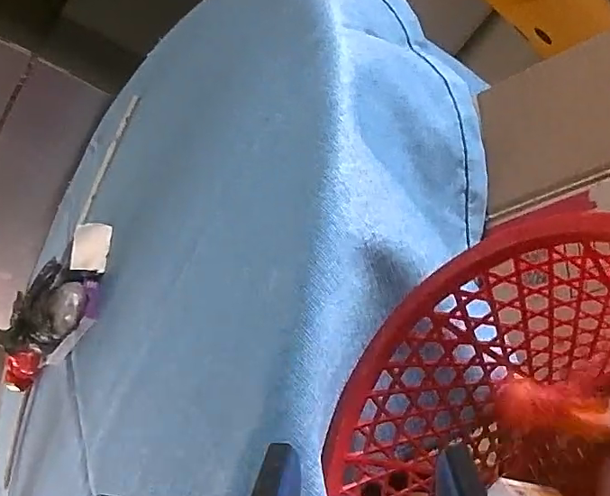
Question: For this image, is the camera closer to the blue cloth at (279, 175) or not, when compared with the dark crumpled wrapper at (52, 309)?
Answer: Yes.

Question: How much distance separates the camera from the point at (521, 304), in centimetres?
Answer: Roughly 25.8 centimetres.

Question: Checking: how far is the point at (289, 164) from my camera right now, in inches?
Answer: That's 12.3 inches.

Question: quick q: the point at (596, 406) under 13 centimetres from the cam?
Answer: No.

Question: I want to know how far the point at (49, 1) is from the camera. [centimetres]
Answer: About 139.0 centimetres.

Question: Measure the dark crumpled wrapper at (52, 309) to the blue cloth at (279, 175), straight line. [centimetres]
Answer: Roughly 27.4 centimetres.

